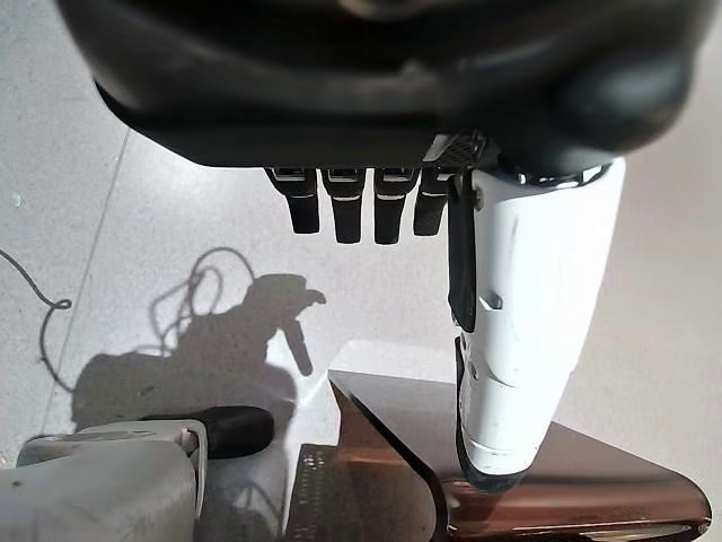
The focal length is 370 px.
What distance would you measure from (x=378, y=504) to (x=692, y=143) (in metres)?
1.326

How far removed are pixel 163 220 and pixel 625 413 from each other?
96.0cm

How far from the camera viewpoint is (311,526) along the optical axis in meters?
0.530

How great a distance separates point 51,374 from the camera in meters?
0.481

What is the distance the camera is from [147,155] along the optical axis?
59.2cm

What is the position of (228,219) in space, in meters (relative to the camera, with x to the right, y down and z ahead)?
(-0.235, -0.077, 0.607)

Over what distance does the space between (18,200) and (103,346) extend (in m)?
0.243

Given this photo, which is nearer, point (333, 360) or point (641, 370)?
point (333, 360)

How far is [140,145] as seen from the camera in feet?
1.946

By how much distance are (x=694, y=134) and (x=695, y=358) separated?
705 mm

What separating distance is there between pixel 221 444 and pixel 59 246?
36.1 cm

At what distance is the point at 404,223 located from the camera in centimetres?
71.2

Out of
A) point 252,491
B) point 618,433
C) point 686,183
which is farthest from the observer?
point 686,183

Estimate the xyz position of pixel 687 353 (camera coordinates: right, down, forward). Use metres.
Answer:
(0.756, 0.209, 0.872)

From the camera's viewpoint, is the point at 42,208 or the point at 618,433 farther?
the point at 618,433

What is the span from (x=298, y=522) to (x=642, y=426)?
2.378 ft

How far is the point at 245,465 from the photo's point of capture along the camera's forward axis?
1.718ft

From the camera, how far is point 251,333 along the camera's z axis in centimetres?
57.2

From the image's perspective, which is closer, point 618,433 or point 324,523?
point 324,523

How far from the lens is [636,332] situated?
2.749 feet

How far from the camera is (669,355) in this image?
853mm

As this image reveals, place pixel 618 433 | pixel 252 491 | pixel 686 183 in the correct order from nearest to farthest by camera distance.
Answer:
pixel 252 491 < pixel 618 433 < pixel 686 183

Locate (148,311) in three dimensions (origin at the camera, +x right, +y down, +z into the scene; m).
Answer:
(-0.324, 0.065, 0.535)
